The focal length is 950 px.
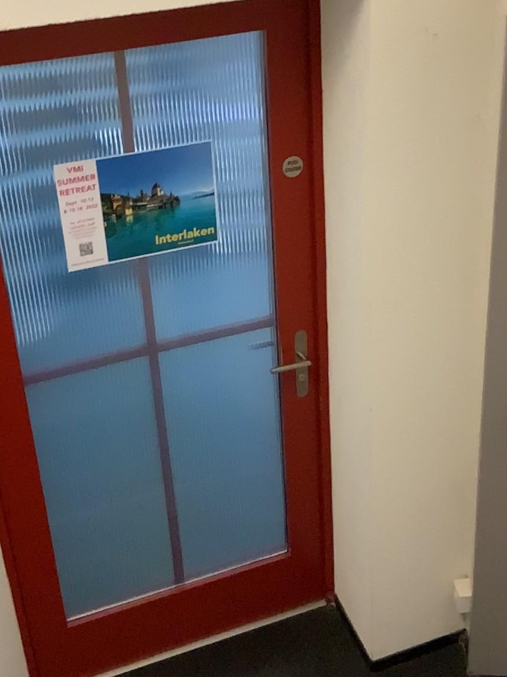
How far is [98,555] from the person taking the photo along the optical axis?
3.28 metres

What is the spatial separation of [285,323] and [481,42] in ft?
3.28

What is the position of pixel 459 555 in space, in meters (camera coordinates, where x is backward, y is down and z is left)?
(-3.02, 0.67, -0.63)

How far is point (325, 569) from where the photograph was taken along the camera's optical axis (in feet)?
10.8

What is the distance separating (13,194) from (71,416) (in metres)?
0.70

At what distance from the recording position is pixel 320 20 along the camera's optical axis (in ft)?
7.65

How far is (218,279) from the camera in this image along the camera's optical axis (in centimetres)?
268

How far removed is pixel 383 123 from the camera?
7.23 ft

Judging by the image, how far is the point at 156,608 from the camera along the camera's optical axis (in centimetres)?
314

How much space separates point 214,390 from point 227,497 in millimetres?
431

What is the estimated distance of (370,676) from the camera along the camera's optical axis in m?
3.07

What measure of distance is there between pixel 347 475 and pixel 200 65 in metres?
1.23

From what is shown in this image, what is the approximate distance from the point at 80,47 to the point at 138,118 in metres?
0.25

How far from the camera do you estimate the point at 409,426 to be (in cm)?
270

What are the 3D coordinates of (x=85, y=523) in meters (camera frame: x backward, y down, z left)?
(-2.97, 0.57, 0.52)

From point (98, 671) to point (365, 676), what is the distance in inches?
33.1

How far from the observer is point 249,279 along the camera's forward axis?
272 cm

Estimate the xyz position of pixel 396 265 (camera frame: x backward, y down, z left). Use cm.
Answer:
(-242, -19, -36)
